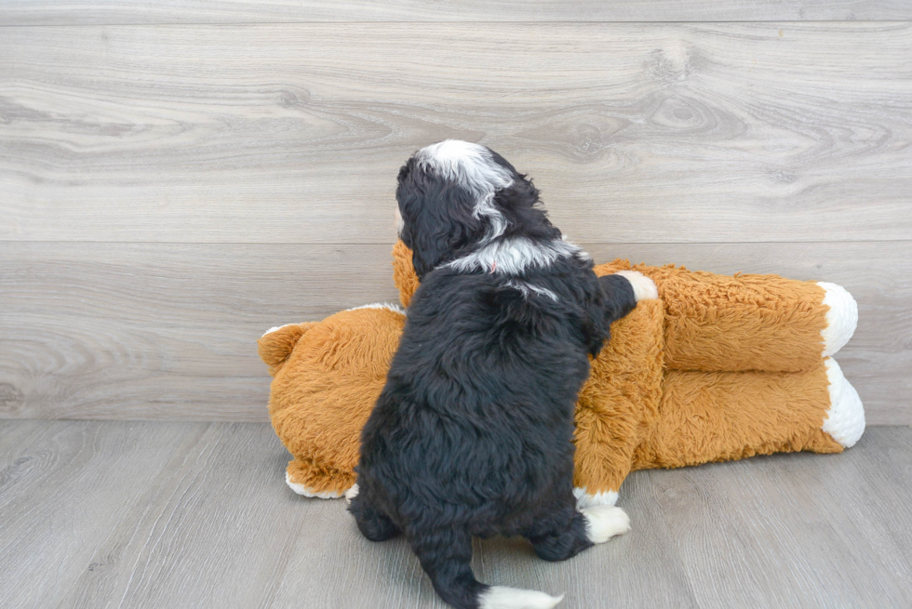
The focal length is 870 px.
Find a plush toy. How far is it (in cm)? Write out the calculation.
Pixel: (631, 390)
Edge pixels: (273, 395), (840, 372)
Span in the image = sqrt((840 - 273)^2 + (395 - 372)^2) = 567 px
Physical span ≈ 49.0 cm
Distance = focal length * physical span / span in the image = 870 * 49.0 / 567 = 75.2 cm
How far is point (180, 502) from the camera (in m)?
0.750
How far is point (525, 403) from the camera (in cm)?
60.5
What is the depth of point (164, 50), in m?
0.781
